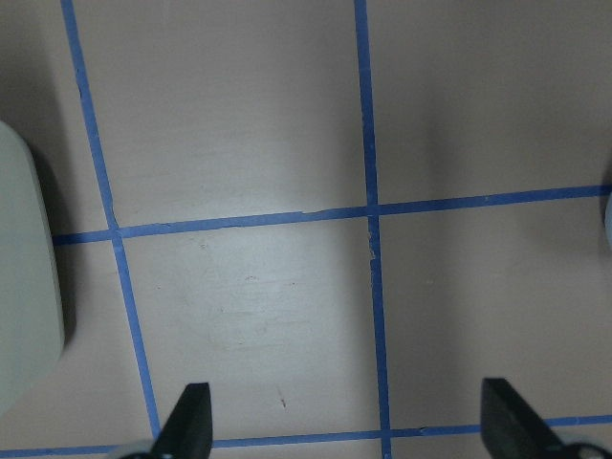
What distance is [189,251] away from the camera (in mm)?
418

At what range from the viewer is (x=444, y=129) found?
38.3cm

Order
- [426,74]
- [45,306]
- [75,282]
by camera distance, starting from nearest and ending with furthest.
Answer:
[426,74] < [45,306] < [75,282]

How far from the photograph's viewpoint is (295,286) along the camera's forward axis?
0.423m

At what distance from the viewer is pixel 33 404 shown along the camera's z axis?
468mm

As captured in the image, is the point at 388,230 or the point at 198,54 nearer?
the point at 198,54

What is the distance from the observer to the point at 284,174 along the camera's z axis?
397 mm

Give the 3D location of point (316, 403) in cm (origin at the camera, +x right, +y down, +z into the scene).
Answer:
(0.7, 18.0, 45.6)

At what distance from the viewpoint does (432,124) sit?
1.253 feet

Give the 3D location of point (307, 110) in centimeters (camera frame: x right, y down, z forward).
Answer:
(-0.2, -10.2, 38.2)

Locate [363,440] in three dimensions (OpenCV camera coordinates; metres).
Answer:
(0.056, 0.223, 0.465)

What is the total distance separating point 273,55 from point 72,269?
277 mm

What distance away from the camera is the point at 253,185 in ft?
1.314

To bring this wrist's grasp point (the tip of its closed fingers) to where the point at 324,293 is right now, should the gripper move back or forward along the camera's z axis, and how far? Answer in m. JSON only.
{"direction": "forward", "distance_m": 0.264}

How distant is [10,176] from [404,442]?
1.480ft

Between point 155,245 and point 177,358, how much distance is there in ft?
0.393

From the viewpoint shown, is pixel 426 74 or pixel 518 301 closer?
pixel 426 74

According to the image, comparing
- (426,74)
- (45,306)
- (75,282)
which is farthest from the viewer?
(75,282)

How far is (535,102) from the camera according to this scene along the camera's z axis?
375mm

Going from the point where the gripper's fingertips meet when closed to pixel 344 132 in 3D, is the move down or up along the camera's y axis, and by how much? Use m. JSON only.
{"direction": "up", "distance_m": 0.143}

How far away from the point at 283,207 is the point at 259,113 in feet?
0.280

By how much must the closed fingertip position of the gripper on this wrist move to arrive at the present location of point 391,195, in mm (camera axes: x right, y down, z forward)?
(62, -88, 238)

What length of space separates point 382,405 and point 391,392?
0.018 m

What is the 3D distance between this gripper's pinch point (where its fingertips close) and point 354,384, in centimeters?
30.7

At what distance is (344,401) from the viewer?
45.4 cm

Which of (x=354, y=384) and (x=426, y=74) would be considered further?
(x=354, y=384)

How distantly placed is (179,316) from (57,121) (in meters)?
0.209
